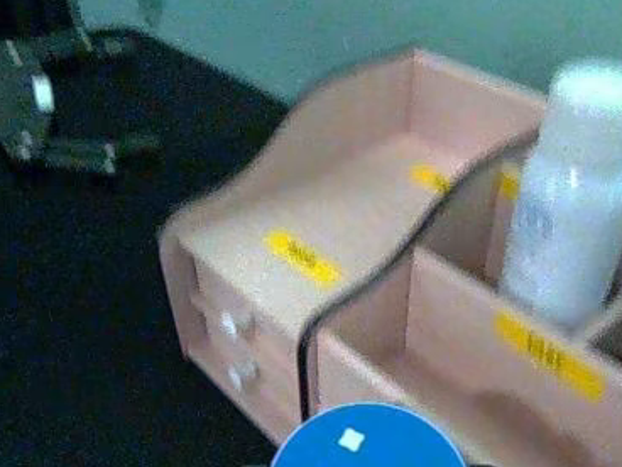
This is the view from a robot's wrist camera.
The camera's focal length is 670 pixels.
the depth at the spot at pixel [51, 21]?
96.8cm

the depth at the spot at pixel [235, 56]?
72.9cm

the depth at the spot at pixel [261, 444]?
33.9cm

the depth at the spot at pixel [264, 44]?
68.3cm

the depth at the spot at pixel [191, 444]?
34.1cm

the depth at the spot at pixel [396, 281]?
29.7cm

